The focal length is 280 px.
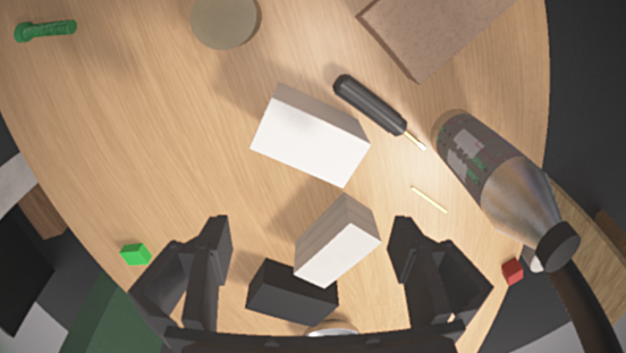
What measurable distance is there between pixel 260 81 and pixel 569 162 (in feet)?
6.728

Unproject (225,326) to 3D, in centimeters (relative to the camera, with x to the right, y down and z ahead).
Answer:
(-15.7, 27.2, 44.1)

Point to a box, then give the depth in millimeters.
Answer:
[434,19], 178 millimeters

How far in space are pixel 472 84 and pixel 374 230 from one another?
0.578ft

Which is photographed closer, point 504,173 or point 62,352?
point 504,173

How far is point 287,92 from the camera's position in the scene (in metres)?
0.214

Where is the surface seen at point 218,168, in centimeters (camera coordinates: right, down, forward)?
(-9.7, -0.9, 27.5)

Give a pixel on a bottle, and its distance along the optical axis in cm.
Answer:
(505, 186), 15.2 cm

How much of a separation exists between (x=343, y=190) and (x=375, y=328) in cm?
31.7

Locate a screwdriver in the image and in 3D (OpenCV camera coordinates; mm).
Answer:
(372,107), at (50, -58, 227)

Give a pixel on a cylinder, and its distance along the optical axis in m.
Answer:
(225,17), 0.178 m

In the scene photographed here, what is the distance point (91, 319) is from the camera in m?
0.937

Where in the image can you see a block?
[311, 135]

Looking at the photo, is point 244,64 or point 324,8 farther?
point 244,64

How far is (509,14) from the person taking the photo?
195 millimetres

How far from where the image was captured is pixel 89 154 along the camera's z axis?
25.8cm

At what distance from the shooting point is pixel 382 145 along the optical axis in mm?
268

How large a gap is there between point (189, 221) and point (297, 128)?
0.199 m

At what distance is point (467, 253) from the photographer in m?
0.355

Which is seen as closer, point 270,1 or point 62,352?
point 270,1

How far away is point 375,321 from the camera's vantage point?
437mm

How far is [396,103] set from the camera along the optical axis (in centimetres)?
24.6
